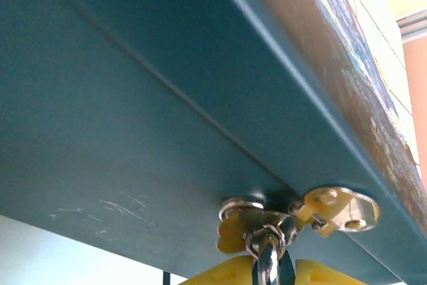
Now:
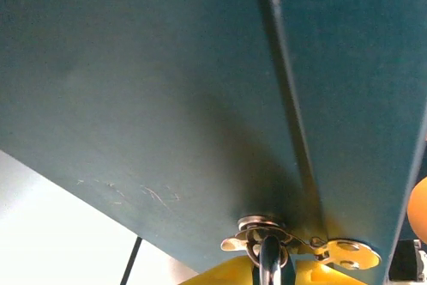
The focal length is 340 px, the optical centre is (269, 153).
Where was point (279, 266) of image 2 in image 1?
moved
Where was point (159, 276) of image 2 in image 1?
out of view
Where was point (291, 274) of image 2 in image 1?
on the gripper
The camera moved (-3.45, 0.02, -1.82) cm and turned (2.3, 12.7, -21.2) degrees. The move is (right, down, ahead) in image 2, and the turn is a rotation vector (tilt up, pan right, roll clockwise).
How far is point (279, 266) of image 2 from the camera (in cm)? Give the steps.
In image 1: it moved, so can't triangulate
Estimated depth: about 7.5 cm
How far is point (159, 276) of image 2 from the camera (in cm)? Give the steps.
In image 1: out of view, so can't triangulate
Estimated depth: about 15.6 cm
